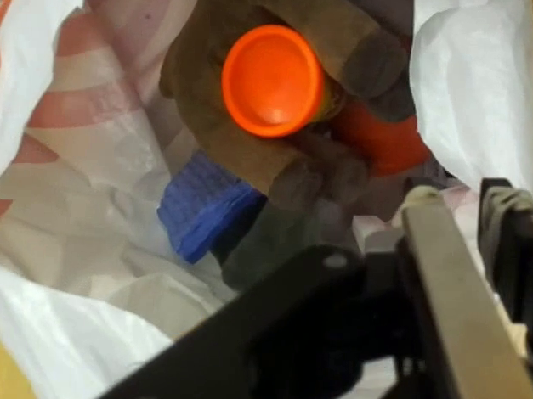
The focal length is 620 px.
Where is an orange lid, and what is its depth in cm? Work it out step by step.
Location: (273, 75)
Endpoints: (246, 32), (296, 131)
Apparent span = √((296 − 246)² + (131 − 32)²) = 111 px
Physical span ≈ 4.8 cm
Depth = focal length × physical span ÷ apparent span = 620 × 4.8 ÷ 111 = 26.8 cm
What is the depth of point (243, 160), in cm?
29.0
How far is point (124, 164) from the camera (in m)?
0.368
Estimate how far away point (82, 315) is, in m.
0.241
